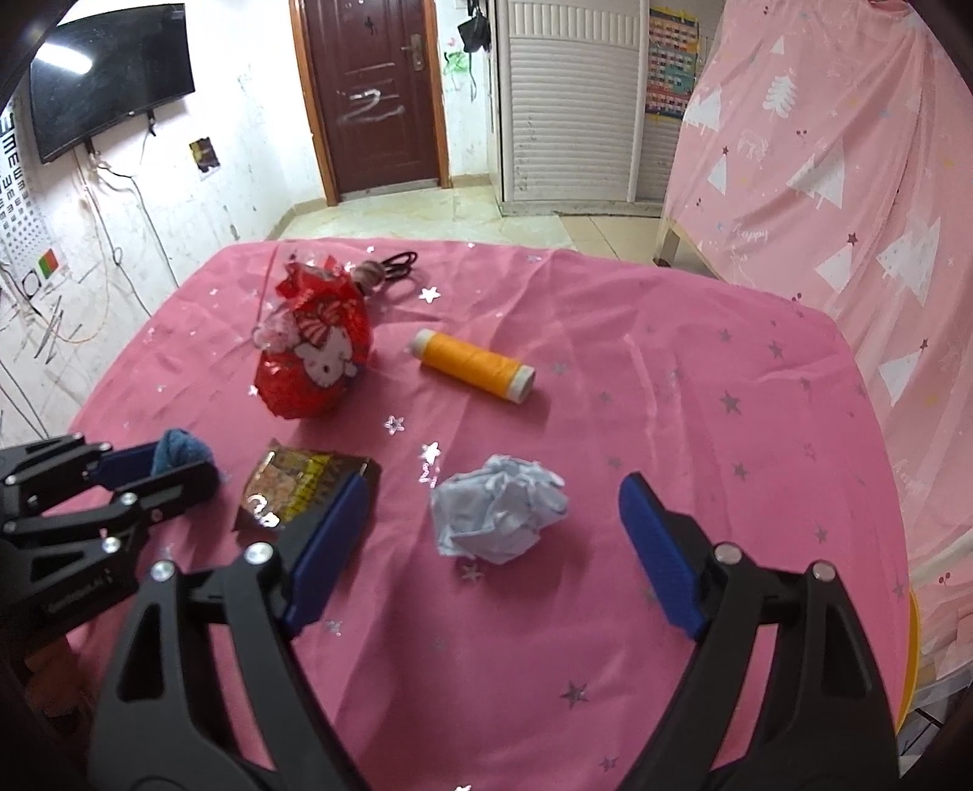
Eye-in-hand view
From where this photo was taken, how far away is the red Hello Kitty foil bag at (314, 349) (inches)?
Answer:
I'd say 5.7 in.
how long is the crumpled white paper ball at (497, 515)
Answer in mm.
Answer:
47 mm end to end.
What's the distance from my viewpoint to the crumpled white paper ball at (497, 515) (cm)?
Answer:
It's roughly 10.7 cm from the lens.
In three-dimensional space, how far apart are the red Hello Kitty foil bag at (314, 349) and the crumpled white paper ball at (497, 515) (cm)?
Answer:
About 10.0 cm apart.
